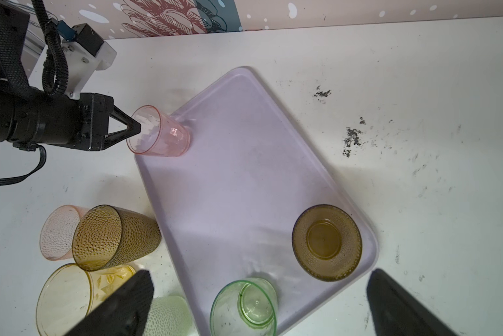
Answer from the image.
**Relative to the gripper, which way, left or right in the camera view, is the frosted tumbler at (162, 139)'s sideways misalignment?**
Left.

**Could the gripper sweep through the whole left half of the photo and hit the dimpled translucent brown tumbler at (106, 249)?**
Yes.

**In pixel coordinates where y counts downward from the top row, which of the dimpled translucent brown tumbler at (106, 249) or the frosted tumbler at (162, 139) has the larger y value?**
The dimpled translucent brown tumbler.

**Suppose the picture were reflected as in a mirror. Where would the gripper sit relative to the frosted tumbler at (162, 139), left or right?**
Left.

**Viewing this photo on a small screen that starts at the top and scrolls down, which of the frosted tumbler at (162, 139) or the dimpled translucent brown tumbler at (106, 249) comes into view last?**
The dimpled translucent brown tumbler.

